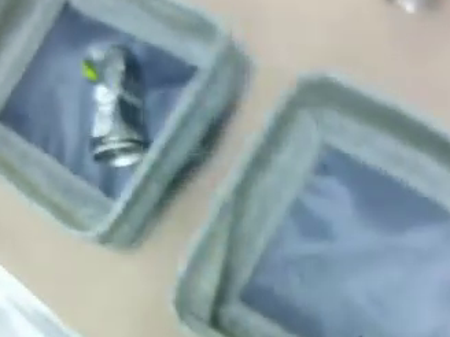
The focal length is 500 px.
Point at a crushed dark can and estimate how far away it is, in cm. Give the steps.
Pixel: (121, 143)
Endpoints: (111, 47), (122, 166)
Size in the image = √((122 − 111)² + (166 − 47)²) = 120 px
True size ≈ 11.7 cm
Distance from the camera = focal length × true size / size in the image = 500 × 11.7 / 120 = 48.8 cm
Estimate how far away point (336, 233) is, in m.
0.406
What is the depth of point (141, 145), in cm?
46.9
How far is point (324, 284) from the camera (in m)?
0.407
